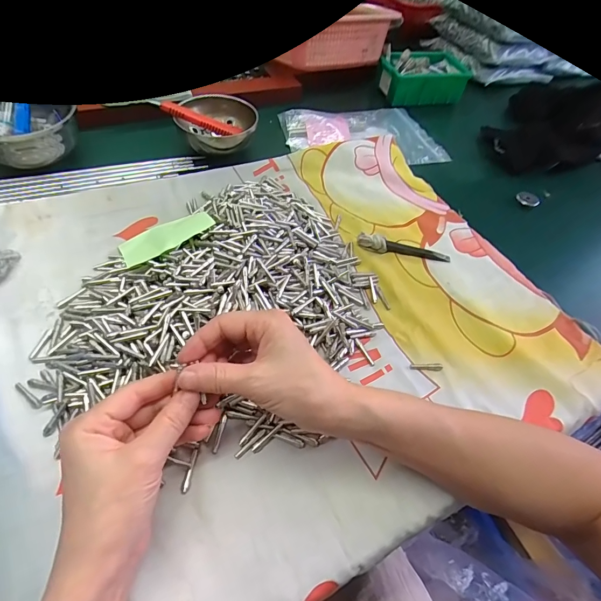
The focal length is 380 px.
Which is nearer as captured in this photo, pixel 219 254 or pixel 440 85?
pixel 219 254

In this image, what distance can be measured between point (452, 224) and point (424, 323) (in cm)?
16.7

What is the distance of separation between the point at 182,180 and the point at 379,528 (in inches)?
16.55

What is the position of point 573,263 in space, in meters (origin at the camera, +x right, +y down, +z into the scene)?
(0.577, -0.079, 0.793)

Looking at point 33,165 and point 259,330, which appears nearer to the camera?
point 259,330

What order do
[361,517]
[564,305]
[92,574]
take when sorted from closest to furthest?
[92,574] → [361,517] → [564,305]

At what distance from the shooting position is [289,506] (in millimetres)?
266

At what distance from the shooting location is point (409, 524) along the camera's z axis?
26.5cm

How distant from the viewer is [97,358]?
301 mm

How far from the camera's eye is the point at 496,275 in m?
0.425

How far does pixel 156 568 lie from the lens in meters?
0.238

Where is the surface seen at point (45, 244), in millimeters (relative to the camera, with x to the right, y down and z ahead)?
(-264, -58, 389)

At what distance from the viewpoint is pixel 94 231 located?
1.337 ft

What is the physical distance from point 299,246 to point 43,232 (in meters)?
0.270

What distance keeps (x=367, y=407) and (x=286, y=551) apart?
111 millimetres

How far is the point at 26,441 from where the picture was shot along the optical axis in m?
0.274

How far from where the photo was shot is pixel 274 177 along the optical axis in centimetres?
49.7

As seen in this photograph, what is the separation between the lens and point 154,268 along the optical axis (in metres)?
0.358

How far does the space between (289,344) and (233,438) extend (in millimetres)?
104

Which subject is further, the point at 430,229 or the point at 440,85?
the point at 440,85

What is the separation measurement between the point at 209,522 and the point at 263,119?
549 millimetres

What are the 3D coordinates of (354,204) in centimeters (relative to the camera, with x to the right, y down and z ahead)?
(6.8, -12.2, 47.5)

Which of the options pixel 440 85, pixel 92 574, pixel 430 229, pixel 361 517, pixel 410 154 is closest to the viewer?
pixel 92 574
